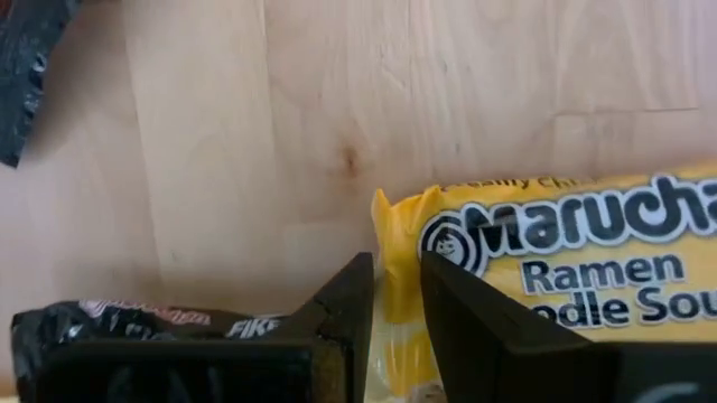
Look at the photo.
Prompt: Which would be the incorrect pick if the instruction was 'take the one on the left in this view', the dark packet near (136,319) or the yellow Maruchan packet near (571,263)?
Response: The yellow Maruchan packet

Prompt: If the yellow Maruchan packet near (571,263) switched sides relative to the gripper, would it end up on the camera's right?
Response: No

